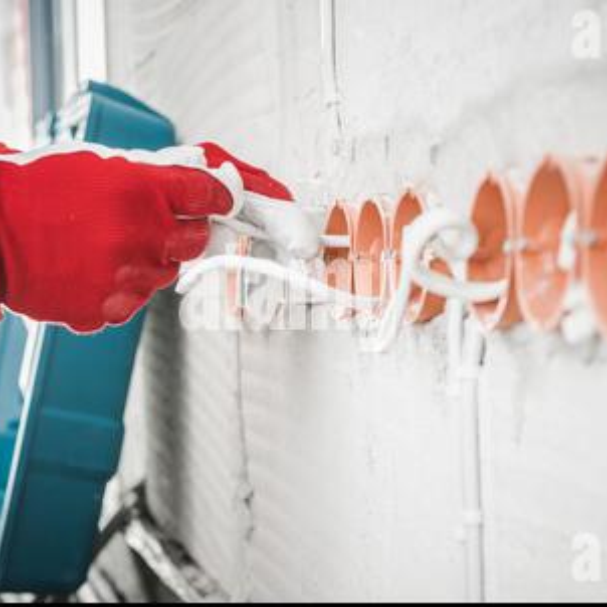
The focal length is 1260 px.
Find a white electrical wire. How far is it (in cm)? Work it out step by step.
Pixel: (415, 268)
Endpoints: (177, 284), (503, 280)
Span in the image = √((503 - 177)² + (284 - 280)²) = 326 px
Actual span ≈ 17.8 cm
Depth = focal length · actual span / span in the image = 1260 · 17.8 / 326 = 68.8 cm
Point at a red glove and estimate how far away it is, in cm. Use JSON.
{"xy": [55, 234], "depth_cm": 79.4}
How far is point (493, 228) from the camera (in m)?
0.696
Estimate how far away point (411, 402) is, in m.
0.834
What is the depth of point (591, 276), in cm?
60.8
